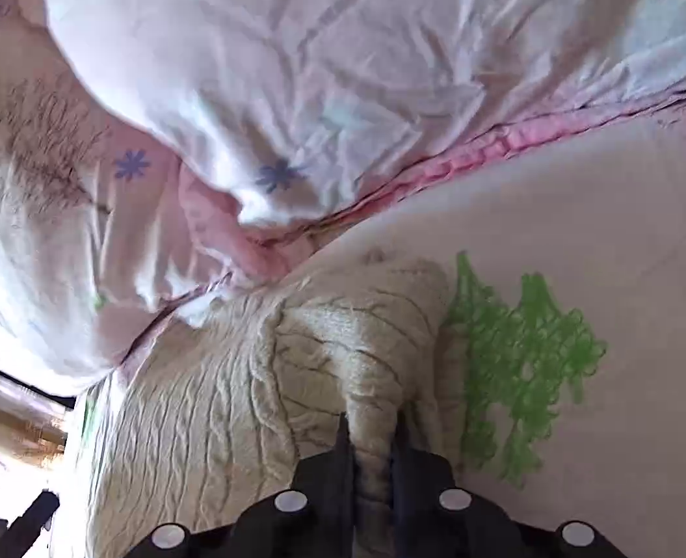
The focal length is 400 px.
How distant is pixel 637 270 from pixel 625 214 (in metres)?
0.026

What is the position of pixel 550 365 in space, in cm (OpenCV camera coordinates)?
(6.9, 2.7, 11.7)

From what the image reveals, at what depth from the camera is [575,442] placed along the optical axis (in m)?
0.098

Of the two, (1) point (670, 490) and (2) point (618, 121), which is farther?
(2) point (618, 121)

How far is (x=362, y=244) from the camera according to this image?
197 millimetres

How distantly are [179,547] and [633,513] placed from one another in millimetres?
116

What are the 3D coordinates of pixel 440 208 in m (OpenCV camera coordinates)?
(0.045, -0.034, 0.182)

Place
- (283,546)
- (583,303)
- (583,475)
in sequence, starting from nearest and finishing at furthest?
(283,546) → (583,475) → (583,303)

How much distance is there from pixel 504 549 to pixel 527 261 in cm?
11.1

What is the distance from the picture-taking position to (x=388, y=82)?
13.5cm

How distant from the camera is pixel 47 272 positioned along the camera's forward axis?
0.278 m

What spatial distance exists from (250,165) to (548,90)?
5.41 inches

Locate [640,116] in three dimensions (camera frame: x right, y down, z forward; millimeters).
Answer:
(136, -82, 137)

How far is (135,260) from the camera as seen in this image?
287 millimetres

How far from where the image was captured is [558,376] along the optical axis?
4.47 inches

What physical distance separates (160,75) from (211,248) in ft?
0.464

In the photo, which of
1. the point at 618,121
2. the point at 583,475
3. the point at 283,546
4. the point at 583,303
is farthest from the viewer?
the point at 618,121

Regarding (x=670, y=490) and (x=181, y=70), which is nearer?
(x=670, y=490)

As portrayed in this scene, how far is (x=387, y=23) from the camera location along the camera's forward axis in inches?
4.40

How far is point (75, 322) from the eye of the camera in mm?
327

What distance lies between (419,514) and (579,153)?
6.34 inches

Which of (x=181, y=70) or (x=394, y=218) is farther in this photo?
(x=394, y=218)

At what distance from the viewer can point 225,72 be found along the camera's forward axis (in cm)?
13.1
